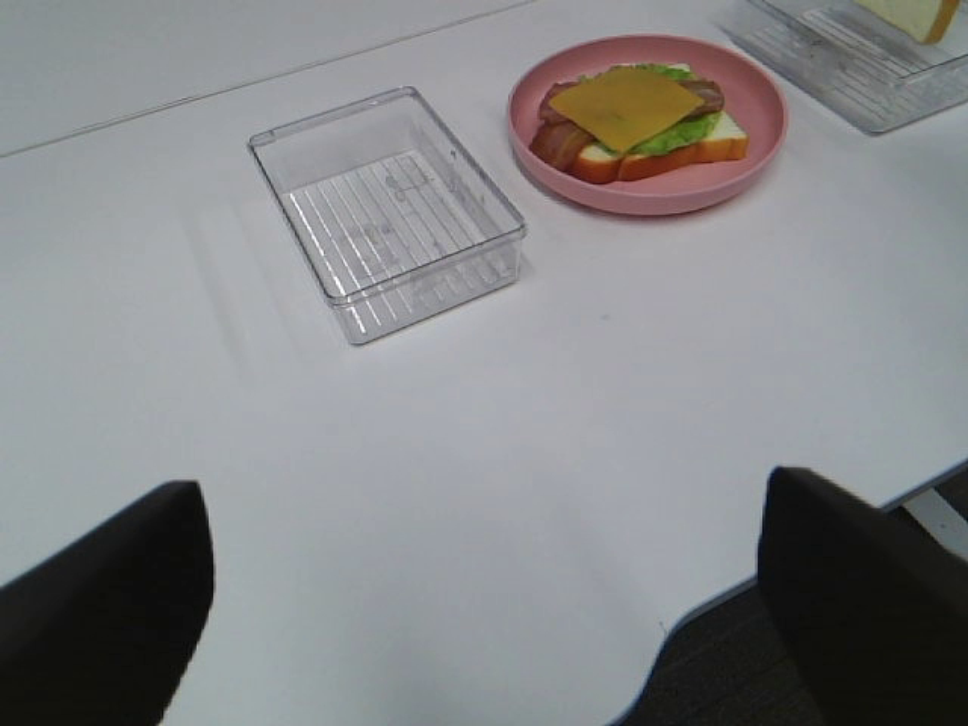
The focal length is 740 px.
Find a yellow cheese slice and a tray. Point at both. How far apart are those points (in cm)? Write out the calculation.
Yellow cheese slice: at (626, 105), depth ≈ 56.5 cm
Tray: at (404, 230), depth ≈ 53.9 cm
Gap across the image ≈ 19.2 cm
Depth gap = 56.5 - 53.9 = 2.6 cm
Distance = √(gap across the image² + depth gap²) = √(19.2² + 2.6²) = 19.4 cm
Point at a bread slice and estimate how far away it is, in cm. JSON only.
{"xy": [596, 165], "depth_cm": 54.5}
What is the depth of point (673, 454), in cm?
40.7
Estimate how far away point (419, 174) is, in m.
0.581
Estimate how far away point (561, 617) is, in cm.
35.4
